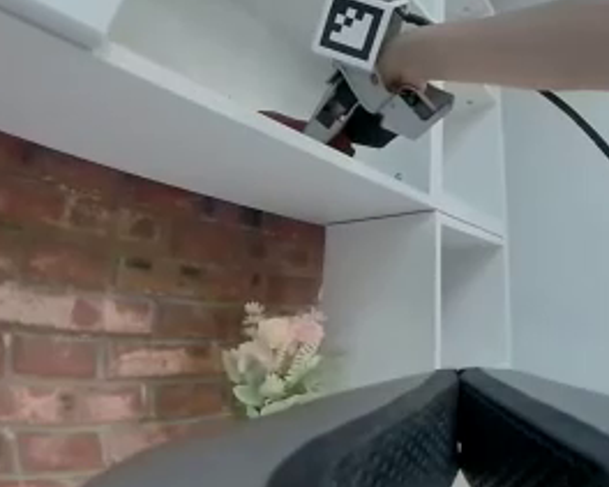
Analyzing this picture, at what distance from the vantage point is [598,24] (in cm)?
17.1

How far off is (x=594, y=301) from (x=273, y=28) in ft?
3.285

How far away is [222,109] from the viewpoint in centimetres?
26.6

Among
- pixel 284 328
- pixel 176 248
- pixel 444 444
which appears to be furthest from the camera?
pixel 176 248

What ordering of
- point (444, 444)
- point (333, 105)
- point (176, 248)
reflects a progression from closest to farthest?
point (444, 444) < point (333, 105) < point (176, 248)

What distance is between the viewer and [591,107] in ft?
2.454

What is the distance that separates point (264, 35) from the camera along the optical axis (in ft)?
1.887

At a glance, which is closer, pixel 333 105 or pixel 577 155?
pixel 333 105

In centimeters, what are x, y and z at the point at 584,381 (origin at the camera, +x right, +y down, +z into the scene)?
(70.3, 40.9, 70.4)

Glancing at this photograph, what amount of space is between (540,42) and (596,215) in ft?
2.622

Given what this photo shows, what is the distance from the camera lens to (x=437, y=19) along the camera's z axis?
1.641 feet

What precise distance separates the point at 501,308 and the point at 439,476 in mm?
629

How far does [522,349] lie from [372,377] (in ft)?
2.052

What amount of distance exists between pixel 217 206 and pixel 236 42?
0.266 meters

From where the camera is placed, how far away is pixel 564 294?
0.777 meters

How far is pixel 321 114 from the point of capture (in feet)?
1.172

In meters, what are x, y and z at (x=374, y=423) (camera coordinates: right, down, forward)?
(0.014, 0.044, 0.081)

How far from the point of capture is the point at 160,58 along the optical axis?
468mm

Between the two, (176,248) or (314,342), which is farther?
(176,248)

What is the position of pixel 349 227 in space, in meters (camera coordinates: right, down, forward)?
(0.073, -0.027, 0.592)

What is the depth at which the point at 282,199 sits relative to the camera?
0.512m

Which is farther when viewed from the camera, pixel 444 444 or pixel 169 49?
pixel 169 49

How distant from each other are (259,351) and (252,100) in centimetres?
37.6
